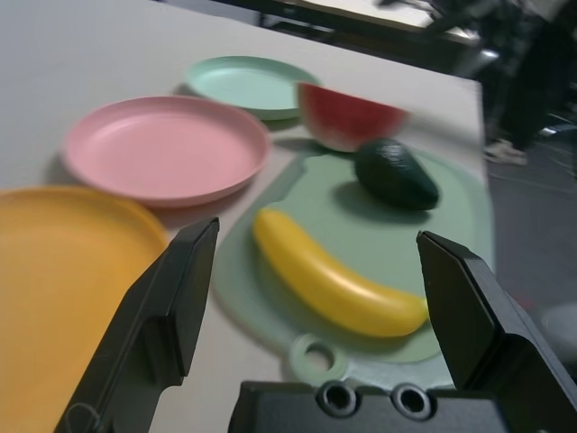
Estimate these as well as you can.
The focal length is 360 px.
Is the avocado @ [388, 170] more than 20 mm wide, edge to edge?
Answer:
Yes
